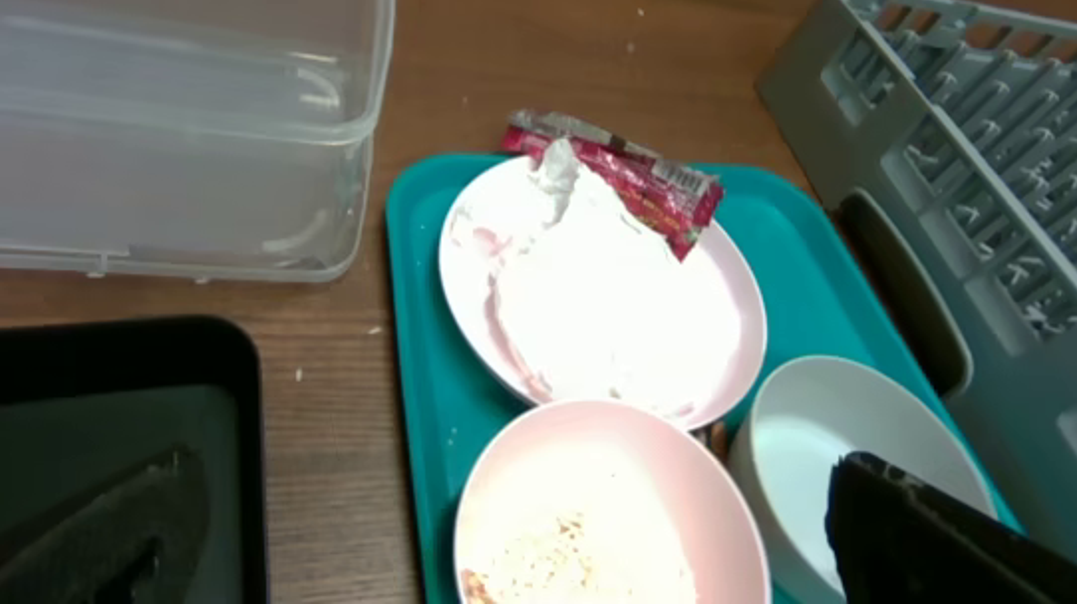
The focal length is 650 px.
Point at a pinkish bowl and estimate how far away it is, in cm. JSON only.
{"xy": [611, 483], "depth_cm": 28.2}
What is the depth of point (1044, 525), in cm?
33.4
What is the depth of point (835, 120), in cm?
48.8
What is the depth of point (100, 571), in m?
0.071
